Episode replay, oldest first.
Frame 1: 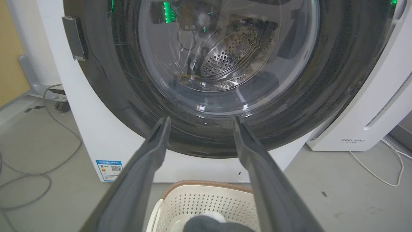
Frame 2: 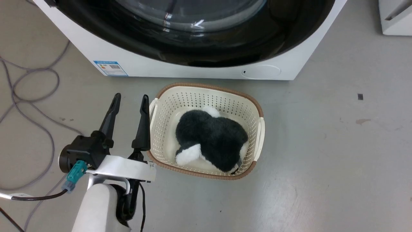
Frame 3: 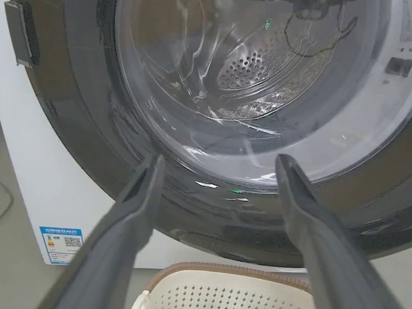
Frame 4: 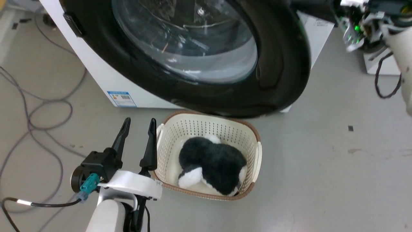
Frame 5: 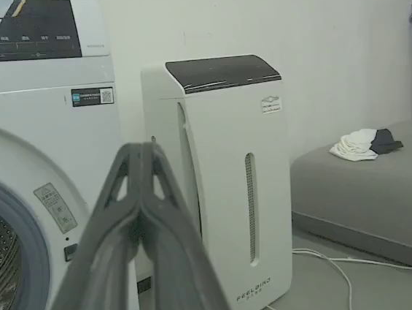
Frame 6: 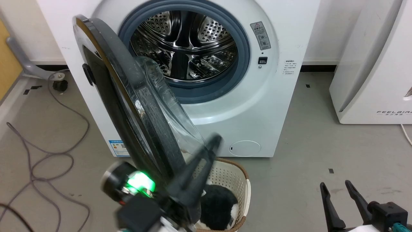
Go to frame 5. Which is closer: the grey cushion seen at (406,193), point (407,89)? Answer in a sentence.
Of point (407,89) and the grey cushion seen at (406,193), the one nearer the lens is the grey cushion seen at (406,193).

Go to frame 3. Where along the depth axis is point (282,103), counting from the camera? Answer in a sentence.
The picture puts point (282,103) at a depth of 40.6 centimeters.

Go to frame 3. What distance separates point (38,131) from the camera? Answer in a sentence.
Point (38,131) lies at roughly 38.3 centimeters from the camera.

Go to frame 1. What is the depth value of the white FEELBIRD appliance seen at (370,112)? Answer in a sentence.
Relative to the camera, the white FEELBIRD appliance seen at (370,112) sits at a depth of 62.3 centimeters.

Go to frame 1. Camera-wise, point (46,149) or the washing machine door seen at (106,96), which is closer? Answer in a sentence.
Point (46,149) and the washing machine door seen at (106,96) differ in depth, and the closer of them is the washing machine door seen at (106,96).

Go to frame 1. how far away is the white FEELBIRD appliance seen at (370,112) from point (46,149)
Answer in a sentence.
The 3D distance between point (46,149) and the white FEELBIRD appliance seen at (370,112) comes to 133.5 centimeters.

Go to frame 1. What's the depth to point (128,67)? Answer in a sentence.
The camera's distance to point (128,67) comes out to 27.2 centimeters.

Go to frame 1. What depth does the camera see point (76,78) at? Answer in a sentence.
The distance from the camera to point (76,78) is 29.2 centimeters.

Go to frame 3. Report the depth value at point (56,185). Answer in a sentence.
The camera sees point (56,185) at a depth of 43.8 centimeters.

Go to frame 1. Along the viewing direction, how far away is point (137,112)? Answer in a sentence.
The camera is separated from point (137,112) by 31.4 centimeters.

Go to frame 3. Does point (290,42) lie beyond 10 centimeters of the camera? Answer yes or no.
yes

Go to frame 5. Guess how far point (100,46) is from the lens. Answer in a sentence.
The distance from the camera to point (100,46) is 50.0 centimeters.

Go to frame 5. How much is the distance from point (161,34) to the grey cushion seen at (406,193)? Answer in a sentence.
Taking depth into account, point (161,34) and the grey cushion seen at (406,193) are 93.9 centimeters apart.

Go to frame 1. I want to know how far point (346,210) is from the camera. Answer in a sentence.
The camera sees point (346,210) at a depth of 55.2 centimeters.

